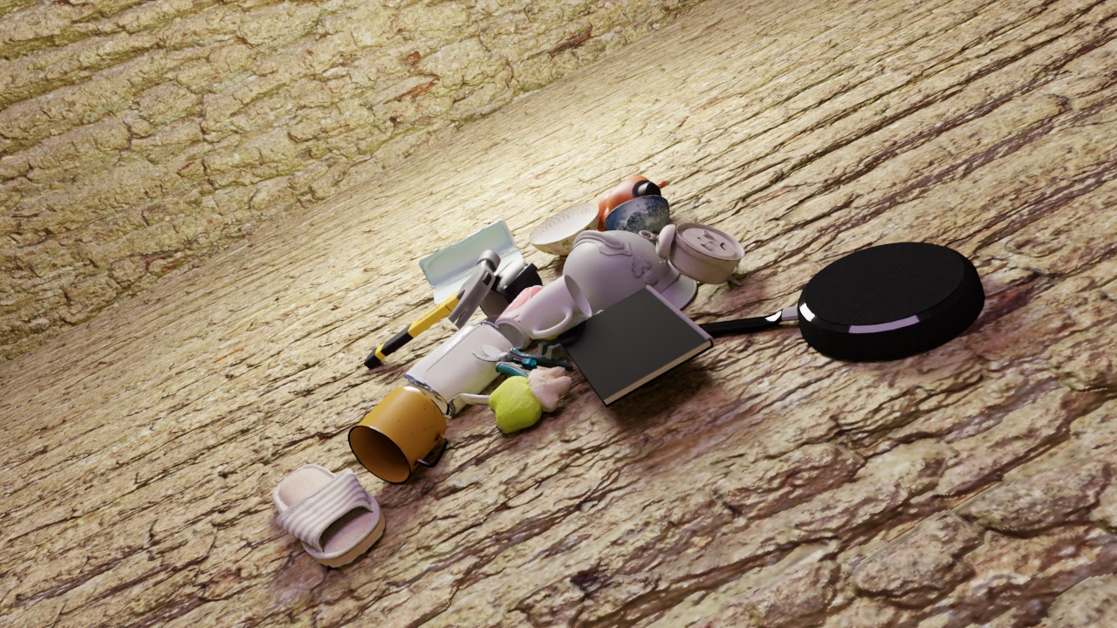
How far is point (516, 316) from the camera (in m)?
1.24
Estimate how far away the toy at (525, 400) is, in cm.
107.2
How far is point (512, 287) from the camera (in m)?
1.31
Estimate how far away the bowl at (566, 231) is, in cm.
149.3
